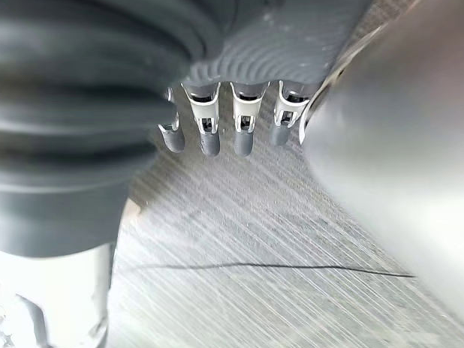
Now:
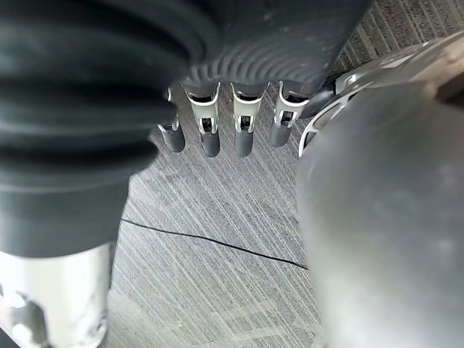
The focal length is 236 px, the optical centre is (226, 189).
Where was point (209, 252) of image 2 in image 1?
[248, 277]
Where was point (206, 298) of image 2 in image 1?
[260, 327]
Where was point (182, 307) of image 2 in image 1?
[239, 342]
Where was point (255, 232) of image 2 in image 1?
[287, 245]
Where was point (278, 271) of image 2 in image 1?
[325, 279]
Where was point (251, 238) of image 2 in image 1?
[285, 251]
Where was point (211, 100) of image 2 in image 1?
on the gripper
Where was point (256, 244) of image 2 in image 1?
[292, 257]
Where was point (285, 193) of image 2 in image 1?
[303, 197]
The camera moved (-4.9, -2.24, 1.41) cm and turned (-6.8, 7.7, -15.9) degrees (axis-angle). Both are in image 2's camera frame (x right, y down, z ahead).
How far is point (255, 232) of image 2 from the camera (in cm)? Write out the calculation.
Same point in image 1: (287, 245)
Lens distortion: small
With the camera's turn undone = (287, 245) rotated by (6.8, -7.7, 15.9) degrees = (240, 225)
Parallax in x = 240 - 255 = -15 px
Pixels from centre = 240 - 226 = 14 px
Depth = (focal length × move right - pixels from centre × move ahead) / parallax = (236 × (-4.9) - 14 × 1.41) / (-15) = (-1156.4 - 19.74) / (-15) = -1176.14 / (-15) = 78.4 cm
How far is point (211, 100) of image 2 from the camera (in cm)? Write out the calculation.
Same point in image 1: it moves with the camera, so can't triangulate
Estimated depth ≈ 17.0 cm
